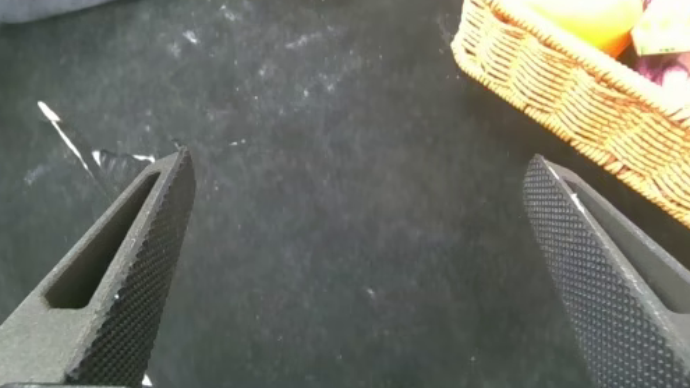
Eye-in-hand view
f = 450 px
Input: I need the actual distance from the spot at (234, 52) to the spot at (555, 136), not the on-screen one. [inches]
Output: Approximately 8.8 in
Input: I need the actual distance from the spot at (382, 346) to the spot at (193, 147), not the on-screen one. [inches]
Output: Approximately 7.0 in
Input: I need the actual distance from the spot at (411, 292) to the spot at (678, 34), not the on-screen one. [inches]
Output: Approximately 7.0 in
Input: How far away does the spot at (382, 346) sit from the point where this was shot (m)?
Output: Approximately 0.238 m
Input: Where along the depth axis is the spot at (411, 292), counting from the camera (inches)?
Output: Approximately 9.7 in
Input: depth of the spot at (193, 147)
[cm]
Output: Approximately 30.2 cm
